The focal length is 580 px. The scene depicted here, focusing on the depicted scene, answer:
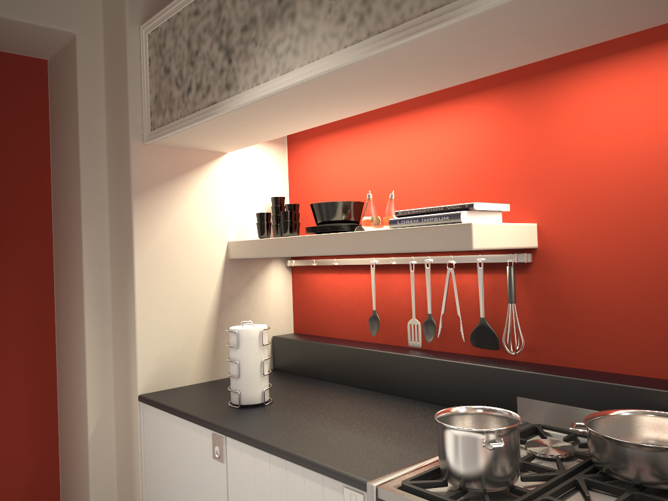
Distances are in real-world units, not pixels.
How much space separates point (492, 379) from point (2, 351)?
2.22 metres

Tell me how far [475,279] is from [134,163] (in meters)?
1.48

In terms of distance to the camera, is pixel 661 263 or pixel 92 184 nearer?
pixel 661 263

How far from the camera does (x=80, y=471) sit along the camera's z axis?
2.62 meters

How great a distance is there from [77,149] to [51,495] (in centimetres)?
169

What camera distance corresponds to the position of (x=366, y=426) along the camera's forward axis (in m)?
1.86

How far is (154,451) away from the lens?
7.61 ft

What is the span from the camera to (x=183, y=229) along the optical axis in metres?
2.58

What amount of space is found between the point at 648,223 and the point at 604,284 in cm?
22

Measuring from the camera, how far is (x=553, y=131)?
1904mm

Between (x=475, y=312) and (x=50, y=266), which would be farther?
(x=50, y=266)

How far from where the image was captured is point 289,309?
2.96 metres

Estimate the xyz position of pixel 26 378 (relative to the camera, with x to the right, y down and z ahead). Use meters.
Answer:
(-1.47, 0.63, 2.77)

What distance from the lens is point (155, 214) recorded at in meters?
2.50

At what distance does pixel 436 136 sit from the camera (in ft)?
7.43

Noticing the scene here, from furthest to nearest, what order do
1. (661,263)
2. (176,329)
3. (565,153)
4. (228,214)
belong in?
1. (228,214)
2. (176,329)
3. (565,153)
4. (661,263)

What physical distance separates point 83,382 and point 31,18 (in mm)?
1583

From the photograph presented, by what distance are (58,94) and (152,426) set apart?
1.63m

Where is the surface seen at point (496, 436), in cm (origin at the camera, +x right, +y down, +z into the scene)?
(36, 42, 129)

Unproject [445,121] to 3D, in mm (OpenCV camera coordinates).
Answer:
(429, -486, 2232)

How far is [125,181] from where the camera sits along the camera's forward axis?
2.48 m

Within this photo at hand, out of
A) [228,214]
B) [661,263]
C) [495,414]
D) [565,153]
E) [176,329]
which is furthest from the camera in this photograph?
[228,214]

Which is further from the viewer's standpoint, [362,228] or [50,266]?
[50,266]
